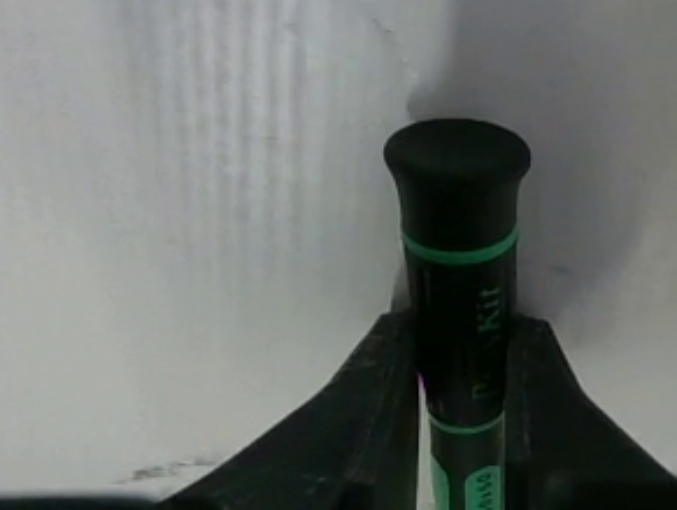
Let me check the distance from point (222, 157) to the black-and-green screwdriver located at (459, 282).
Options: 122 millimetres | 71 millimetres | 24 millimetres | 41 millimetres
41 millimetres

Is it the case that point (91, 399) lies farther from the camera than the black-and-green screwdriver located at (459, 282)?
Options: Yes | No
Yes

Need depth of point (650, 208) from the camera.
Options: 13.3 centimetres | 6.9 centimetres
13.3 centimetres

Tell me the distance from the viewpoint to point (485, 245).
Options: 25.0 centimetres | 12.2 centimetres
12.2 centimetres

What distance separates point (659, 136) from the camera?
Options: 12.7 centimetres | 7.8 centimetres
12.7 centimetres

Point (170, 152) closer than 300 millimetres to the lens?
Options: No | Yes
Yes

